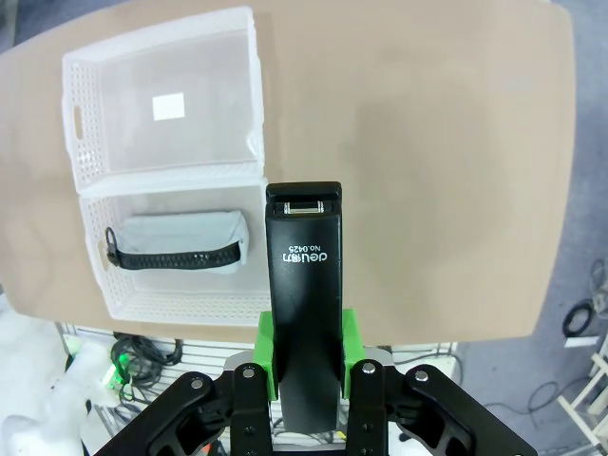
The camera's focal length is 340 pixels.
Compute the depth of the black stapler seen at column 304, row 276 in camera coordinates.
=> 120mm
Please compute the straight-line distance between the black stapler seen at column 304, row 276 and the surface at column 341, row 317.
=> 21mm
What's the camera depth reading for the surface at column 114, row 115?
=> 458mm
